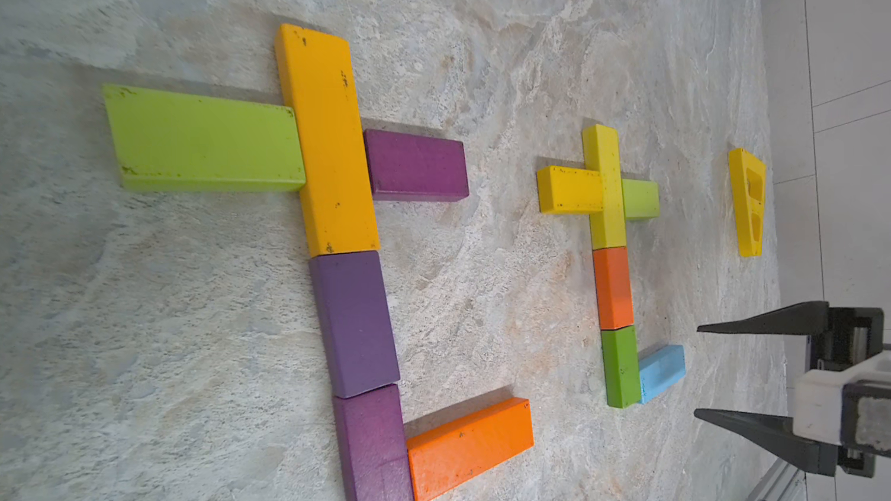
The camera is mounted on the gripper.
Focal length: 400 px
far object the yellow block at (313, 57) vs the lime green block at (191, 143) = The yellow block
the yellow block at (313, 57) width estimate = 27 mm
